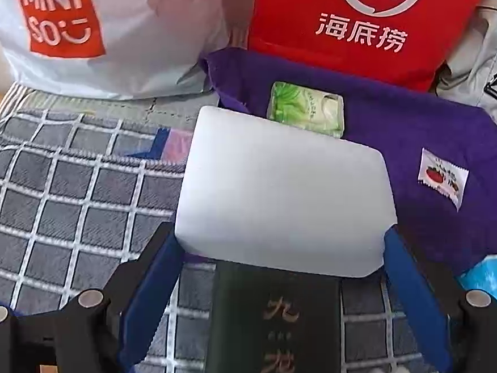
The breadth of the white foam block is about 7.1 centimetres.
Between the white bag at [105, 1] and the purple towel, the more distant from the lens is the purple towel.
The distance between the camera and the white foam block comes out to 10.9 centimetres.
